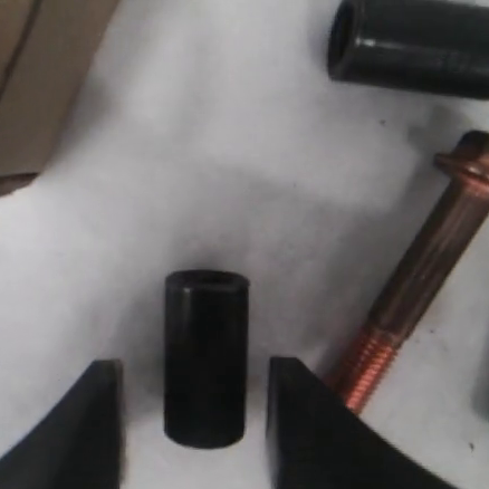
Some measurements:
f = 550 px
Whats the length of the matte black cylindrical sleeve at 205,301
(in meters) 0.040 m.
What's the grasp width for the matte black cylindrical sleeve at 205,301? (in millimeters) 18 mm.
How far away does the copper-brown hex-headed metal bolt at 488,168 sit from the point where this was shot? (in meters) 0.113 m.
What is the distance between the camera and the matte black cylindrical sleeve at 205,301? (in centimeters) 12.0 cm.
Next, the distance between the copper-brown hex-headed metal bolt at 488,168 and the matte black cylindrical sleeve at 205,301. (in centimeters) 6.4 cm.
